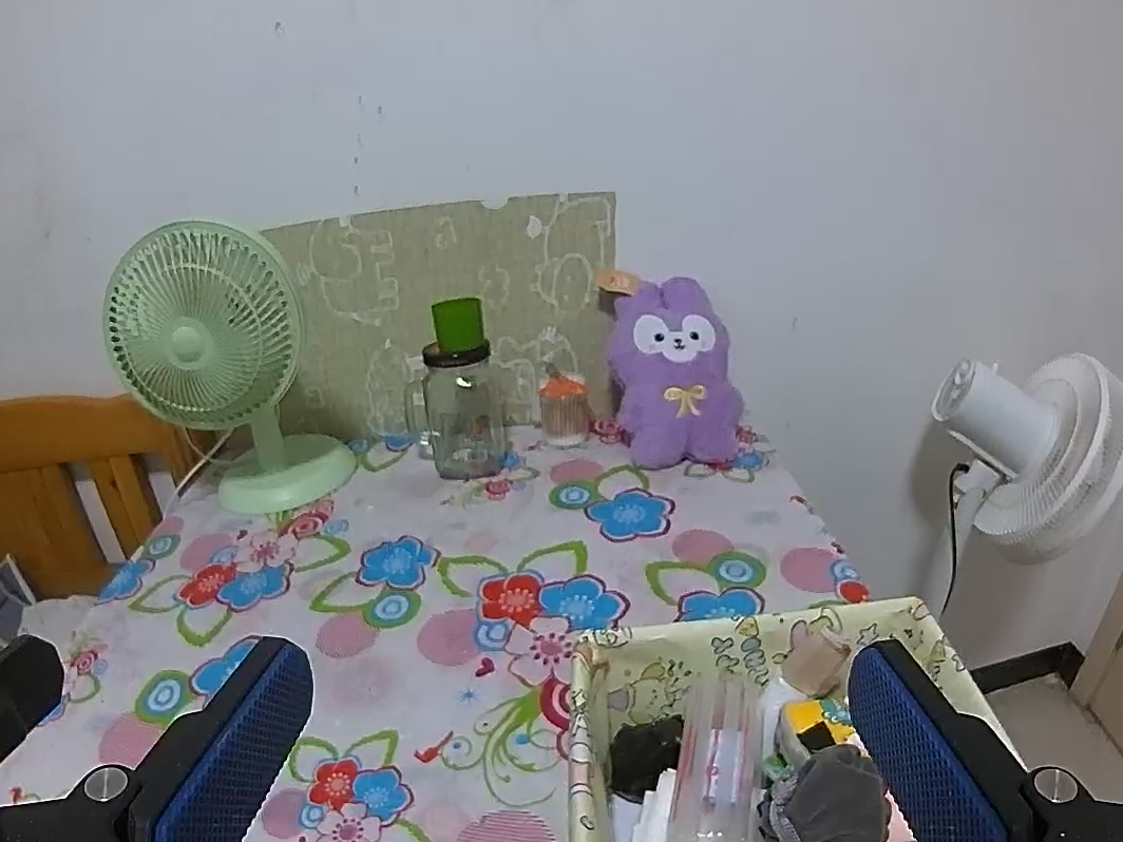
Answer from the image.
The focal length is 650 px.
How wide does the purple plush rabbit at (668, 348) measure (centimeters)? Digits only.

11.7

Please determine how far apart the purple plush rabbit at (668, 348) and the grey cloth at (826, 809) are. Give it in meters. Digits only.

0.532

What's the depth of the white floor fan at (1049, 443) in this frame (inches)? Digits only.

25.4

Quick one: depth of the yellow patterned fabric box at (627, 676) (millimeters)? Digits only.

328

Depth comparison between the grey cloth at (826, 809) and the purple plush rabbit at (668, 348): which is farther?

purple plush rabbit

